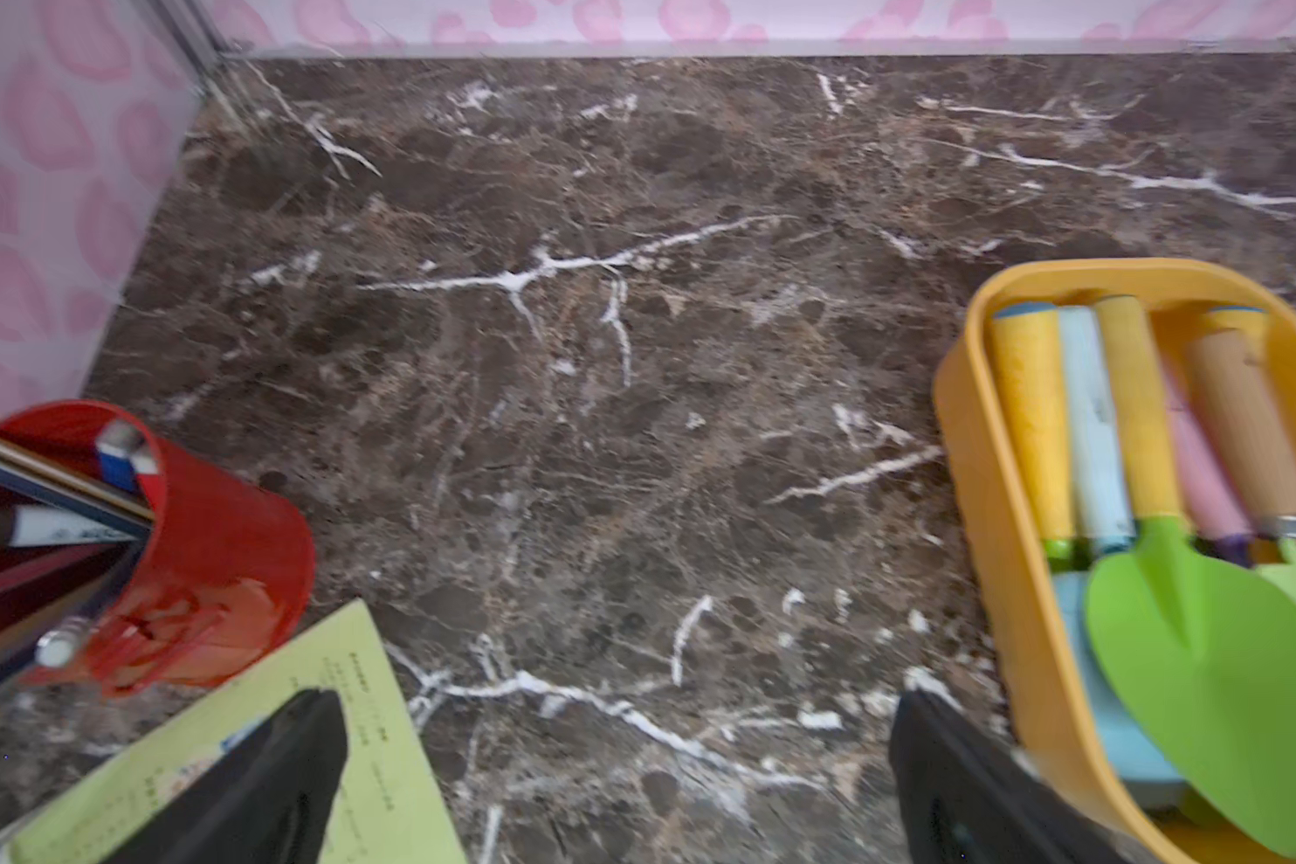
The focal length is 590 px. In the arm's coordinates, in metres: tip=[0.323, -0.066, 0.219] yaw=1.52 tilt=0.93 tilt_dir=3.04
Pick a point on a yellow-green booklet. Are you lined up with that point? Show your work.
Yellow-green booklet: pixel (395, 775)
Spot straight below the gripper: (586, 705)
Gap right in the picture: about -0.087 m
Gap up in the picture: about -0.026 m
Picture right, in the arm's axes = (cos(yaw), sin(yaw)) = (cos(1.52), sin(1.52)) = (0.051, 0.999)
Picture up, in the arm's axes = (-sin(yaw), cos(yaw)) = (-0.999, 0.051)
Move = gap right * picture right + gap up * picture up = -0.087 * (0.051, 0.999) + (-0.026) * (-0.999, 0.051) = (0.022, -0.088) m
Target = tip + move = (0.323, -0.066) + (0.022, -0.088) = (0.345, -0.154) m
Distance to move = sqrt(0.022^2 + (-0.088)^2) = 0.091 m
Lined up (within 0.02 m)? 0.091 >= 0.02, so no
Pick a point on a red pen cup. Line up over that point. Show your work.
Red pen cup: pixel (223, 584)
Spot straight below the gripper: (586, 705)
Gap right in the picture: about -0.150 m
Gap up in the picture: about 0.042 m
Picture right, in the arm's axes = (cos(yaw), sin(yaw)) = (cos(1.52), sin(1.52)) = (0.051, 0.999)
Picture up, in the arm's axes = (-sin(yaw), cos(yaw)) = (-0.999, 0.051)
Move = gap right * picture right + gap up * picture up = -0.150 * (0.051, 0.999) + 0.042 * (-0.999, 0.051) = (-0.050, -0.148) m
Target = tip + move = (0.323, -0.066) + (-0.050, -0.148) = (0.273, -0.214) m
Distance to move = sqrt((-0.050)^2 + (-0.148)^2) = 0.156 m
Lined up already (within 0.02 m)? 0.156 >= 0.02, so no
